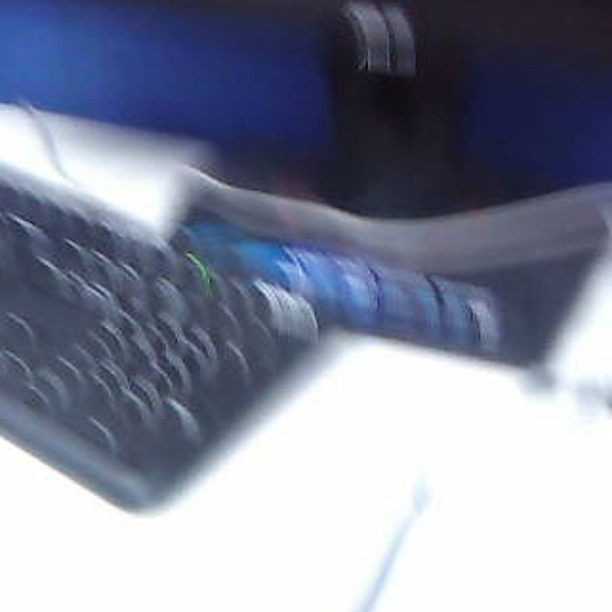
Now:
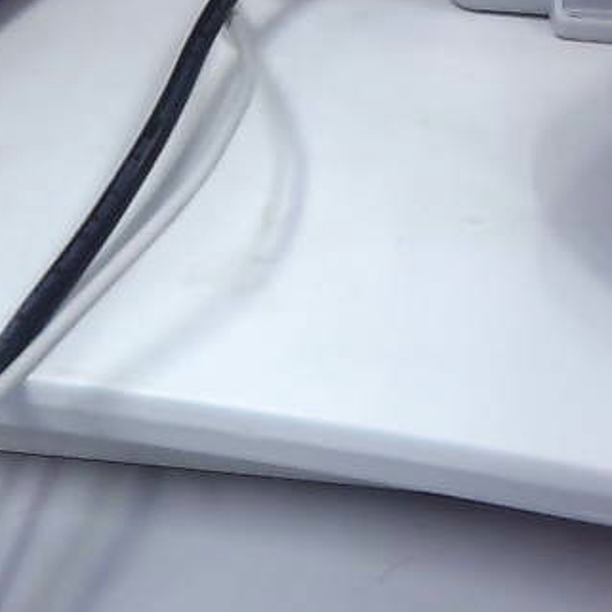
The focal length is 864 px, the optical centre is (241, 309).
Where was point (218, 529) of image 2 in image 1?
out of view
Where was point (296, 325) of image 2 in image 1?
out of view
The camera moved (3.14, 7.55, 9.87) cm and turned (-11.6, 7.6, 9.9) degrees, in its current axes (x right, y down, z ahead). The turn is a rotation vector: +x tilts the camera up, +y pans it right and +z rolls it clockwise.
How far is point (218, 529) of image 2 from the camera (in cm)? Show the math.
In image 1: out of view, so can't triangulate
Depth ≈ 19.4 cm
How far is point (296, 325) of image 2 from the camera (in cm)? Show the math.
In image 1: out of view, so can't triangulate
Depth ≈ 18.0 cm
